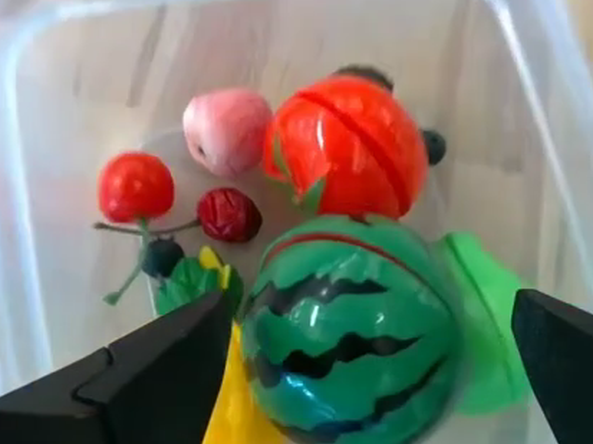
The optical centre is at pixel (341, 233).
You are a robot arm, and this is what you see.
(1) Starting at the gripper's fingertips, how far do you go along each camera axis (x right, y up, z backward) to get to the dark red berry? Answer in millimeters as x, y, z.
Solution: (-50, 25, -57)
(2) Give the small red cherry's location relative to the fingertip point as (x, y, z) in millimeters; axes follow the camera with x right, y up, z backward.
Solution: (-78, 34, -44)
(3) Using the camera's axis convention (x right, y up, z backward), give the vector in millimeters that goes from the gripper's fingertips to the striped watermelon.
Solution: (-8, -4, 5)
